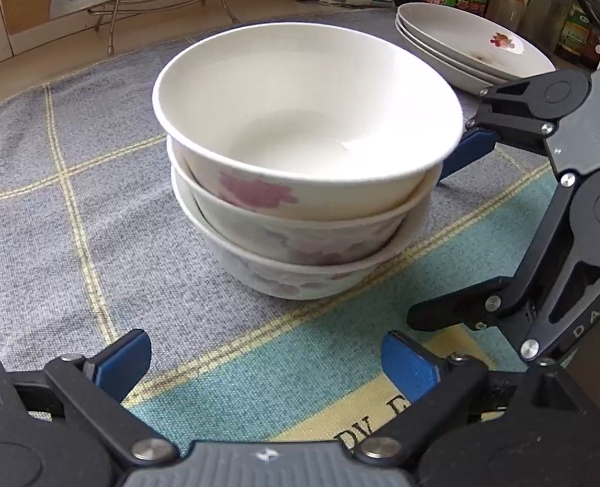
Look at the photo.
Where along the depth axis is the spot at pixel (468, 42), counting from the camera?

38 cm

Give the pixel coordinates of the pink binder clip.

No pink binder clip visible

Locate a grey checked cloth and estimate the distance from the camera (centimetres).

(9, 205), 19 cm

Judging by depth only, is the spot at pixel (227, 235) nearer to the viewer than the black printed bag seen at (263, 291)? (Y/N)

Not in the image

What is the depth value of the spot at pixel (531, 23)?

44 cm

